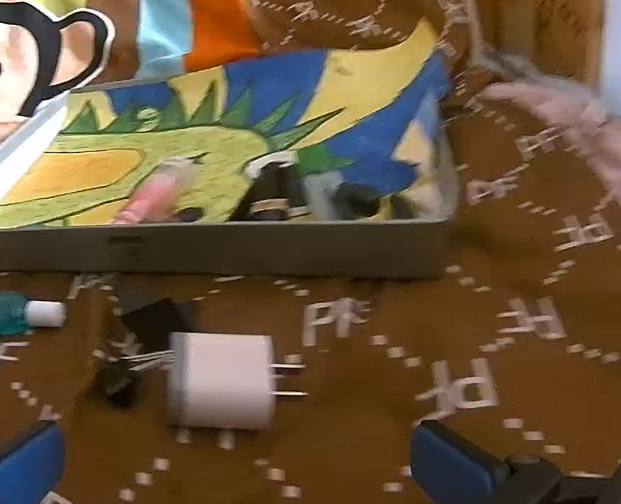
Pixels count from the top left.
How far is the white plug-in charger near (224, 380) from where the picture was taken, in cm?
20.9 centimetres

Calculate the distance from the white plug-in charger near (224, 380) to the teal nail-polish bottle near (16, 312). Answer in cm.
15.6 centimetres

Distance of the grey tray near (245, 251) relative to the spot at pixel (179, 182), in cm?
15.6 centimetres

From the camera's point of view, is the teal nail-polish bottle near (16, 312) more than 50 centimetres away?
no

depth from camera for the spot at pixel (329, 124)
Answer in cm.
47.1 centimetres

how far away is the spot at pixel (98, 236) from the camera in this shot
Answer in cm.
30.9 centimetres

